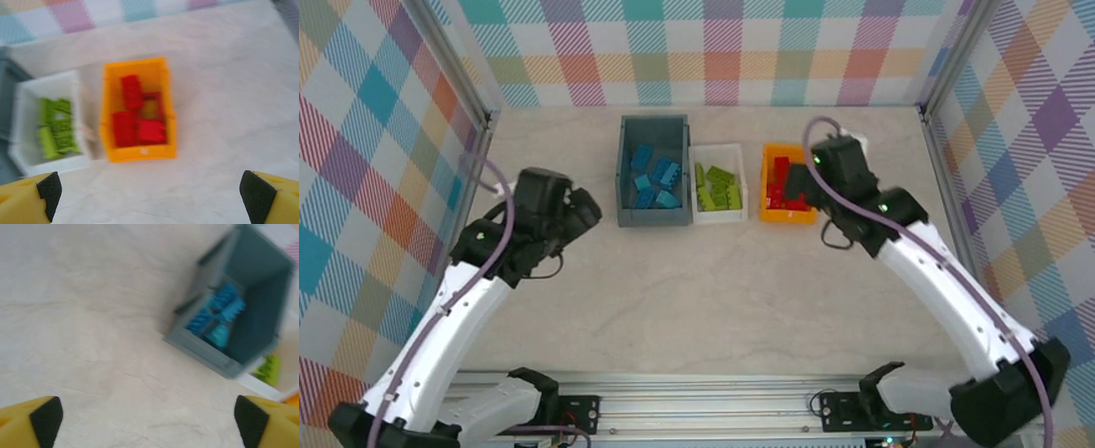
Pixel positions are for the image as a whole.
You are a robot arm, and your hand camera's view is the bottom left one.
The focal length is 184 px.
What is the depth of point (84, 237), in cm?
33.6
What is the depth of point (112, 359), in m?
0.316
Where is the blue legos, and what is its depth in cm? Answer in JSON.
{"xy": [229, 311], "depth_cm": 37.3}
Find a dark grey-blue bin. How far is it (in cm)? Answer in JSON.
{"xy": [261, 312], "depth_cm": 34.6}
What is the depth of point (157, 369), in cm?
33.9
